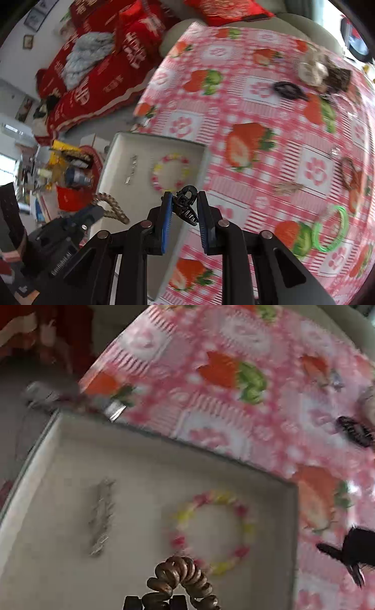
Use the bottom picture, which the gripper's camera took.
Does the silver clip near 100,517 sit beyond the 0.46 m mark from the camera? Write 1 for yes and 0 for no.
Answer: 0
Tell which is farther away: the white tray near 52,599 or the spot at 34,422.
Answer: It would be the spot at 34,422.
